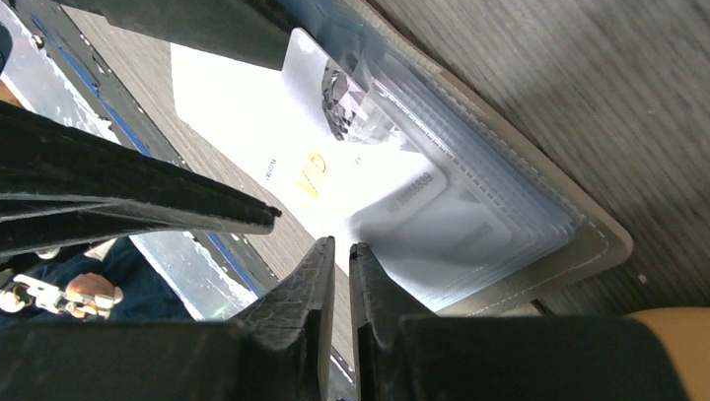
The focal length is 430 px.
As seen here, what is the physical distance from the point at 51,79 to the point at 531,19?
1.557ft

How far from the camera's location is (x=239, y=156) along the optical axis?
0.178 meters

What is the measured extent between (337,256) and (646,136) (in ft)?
0.351

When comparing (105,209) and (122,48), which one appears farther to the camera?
(122,48)

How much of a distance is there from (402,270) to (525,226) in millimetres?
50

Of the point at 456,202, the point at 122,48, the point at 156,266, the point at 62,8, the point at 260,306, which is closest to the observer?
the point at 260,306

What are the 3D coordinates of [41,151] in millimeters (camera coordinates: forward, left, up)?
(67, 50, 8)

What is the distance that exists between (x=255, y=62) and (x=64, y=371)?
10.0 cm

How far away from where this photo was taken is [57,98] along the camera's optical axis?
0.447 meters

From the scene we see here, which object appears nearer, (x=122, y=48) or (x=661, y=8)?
(x=661, y=8)

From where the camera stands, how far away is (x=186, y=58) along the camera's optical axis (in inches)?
6.57

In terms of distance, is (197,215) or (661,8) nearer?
(661,8)

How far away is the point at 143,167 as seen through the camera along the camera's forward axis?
8.1 centimetres

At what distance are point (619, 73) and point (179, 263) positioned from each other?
52.0 cm

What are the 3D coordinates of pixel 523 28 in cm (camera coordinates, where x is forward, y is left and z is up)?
(8.2, -3.2, 3.3)

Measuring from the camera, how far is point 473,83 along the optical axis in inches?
3.79

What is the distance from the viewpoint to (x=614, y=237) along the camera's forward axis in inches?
3.60

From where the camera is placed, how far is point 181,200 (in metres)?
0.086

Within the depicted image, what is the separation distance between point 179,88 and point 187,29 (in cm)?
7.9

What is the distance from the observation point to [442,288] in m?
0.134

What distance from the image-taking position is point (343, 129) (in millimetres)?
115

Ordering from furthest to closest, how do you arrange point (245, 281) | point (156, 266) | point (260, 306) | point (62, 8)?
point (156, 266)
point (245, 281)
point (62, 8)
point (260, 306)

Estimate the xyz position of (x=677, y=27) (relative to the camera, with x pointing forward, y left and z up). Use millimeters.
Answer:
(65, -50, 27)
